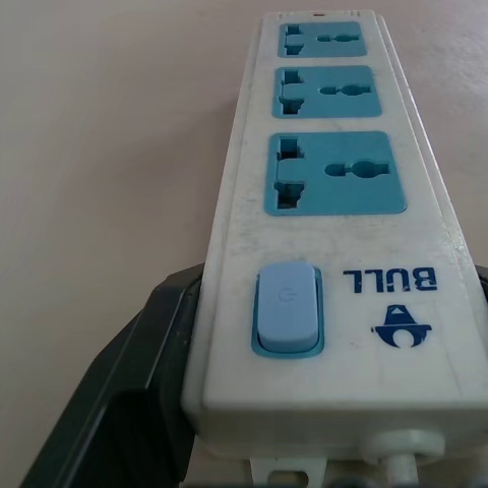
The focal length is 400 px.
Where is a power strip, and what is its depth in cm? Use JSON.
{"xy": [348, 345], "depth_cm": 7.1}
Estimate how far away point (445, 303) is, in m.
0.08
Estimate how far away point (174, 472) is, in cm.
6.8
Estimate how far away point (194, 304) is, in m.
0.08
